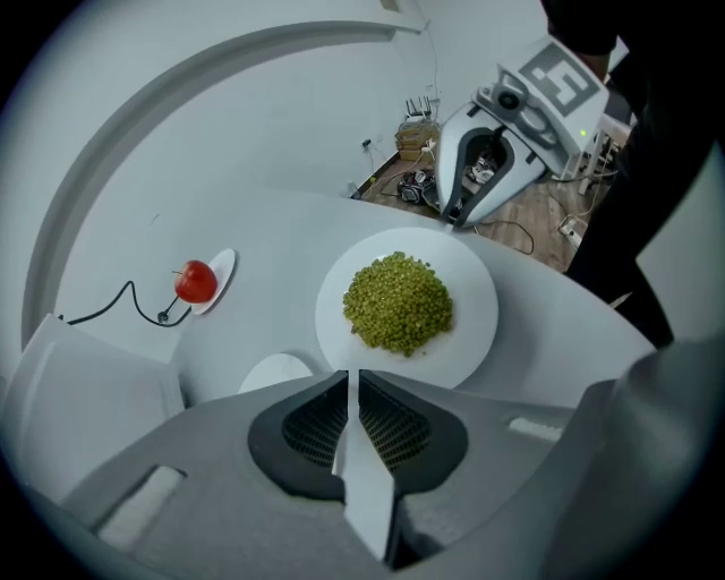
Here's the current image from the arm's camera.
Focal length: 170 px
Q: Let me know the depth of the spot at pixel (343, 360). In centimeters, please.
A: The depth at the spot at pixel (343, 360) is 14.2 cm.
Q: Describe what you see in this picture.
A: A white table holds a plate piled with small green beans or peas and a red apple on a small white dish, with your gripper in the foreground and another gripper across the table.
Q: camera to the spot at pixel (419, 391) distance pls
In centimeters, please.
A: Measured from the camera, the spot at pixel (419, 391) is 7.1 cm away.
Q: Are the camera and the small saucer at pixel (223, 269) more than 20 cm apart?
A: yes
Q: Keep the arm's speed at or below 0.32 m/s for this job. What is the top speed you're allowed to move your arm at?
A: 0.32 m/s
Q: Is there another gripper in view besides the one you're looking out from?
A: Yes, a second white and grey gripper is in view across the table.
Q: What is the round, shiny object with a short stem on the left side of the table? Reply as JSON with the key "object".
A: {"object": "apple"}
